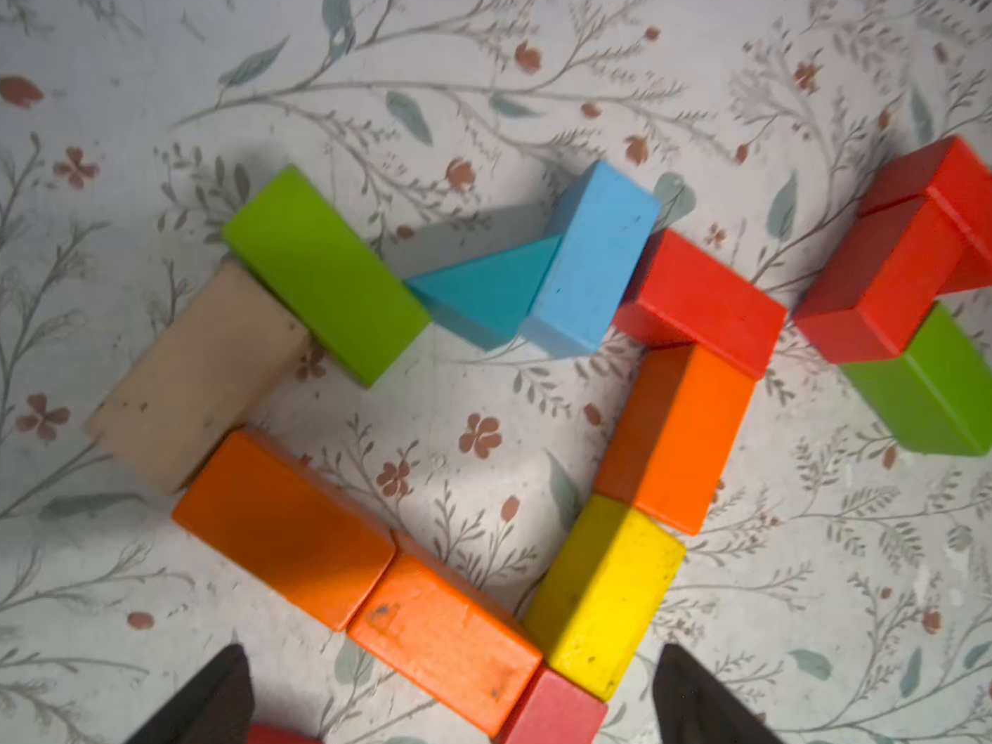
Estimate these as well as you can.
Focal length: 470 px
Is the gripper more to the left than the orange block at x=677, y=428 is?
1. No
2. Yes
2. Yes
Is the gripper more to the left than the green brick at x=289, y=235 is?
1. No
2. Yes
1. No
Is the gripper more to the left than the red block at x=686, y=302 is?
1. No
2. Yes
2. Yes
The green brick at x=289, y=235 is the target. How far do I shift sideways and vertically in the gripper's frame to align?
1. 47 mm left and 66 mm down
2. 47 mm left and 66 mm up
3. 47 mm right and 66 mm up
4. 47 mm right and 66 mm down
2. 47 mm left and 66 mm up
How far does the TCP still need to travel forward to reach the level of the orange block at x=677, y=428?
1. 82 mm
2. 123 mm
1. 82 mm
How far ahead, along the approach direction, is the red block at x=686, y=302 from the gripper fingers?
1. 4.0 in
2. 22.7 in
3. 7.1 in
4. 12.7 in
1. 4.0 in
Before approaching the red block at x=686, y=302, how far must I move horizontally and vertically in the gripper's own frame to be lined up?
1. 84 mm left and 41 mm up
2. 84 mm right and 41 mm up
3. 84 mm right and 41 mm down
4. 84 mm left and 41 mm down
2. 84 mm right and 41 mm up
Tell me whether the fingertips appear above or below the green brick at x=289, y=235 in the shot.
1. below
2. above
1. below
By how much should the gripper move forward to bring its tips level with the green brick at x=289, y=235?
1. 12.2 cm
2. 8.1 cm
2. 8.1 cm
